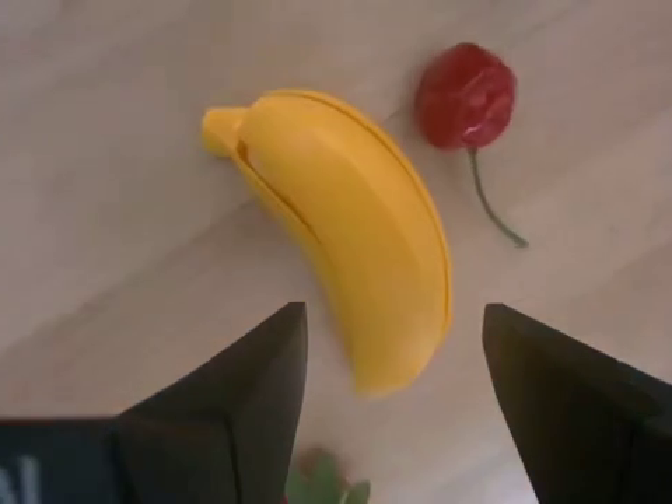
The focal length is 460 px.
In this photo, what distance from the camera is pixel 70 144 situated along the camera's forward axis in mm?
110

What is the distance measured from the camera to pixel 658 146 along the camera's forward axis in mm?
149

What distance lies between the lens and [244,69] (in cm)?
11.3

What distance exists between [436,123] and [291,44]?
1.65 inches

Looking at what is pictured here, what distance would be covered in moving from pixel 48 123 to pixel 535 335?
0.12 m

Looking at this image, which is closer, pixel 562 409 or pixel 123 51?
pixel 562 409

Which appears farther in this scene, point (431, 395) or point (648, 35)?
point (431, 395)

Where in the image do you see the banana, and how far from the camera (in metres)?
[347,237], 0.103 metres

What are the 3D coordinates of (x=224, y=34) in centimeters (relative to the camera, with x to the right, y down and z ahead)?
(-2.7, -5.2, 10.9)

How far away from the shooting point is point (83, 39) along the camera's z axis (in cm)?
10.3

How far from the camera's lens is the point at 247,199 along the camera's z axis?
0.12m

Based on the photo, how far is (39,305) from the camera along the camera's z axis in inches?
4.83

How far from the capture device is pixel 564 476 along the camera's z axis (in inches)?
2.85

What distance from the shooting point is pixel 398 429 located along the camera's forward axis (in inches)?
6.72

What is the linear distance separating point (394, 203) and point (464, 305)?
0.229 ft

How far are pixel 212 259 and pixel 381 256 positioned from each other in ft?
0.17

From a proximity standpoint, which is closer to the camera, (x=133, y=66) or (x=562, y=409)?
(x=562, y=409)

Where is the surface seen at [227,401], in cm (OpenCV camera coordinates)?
(-1.5, 2.1, 6.4)
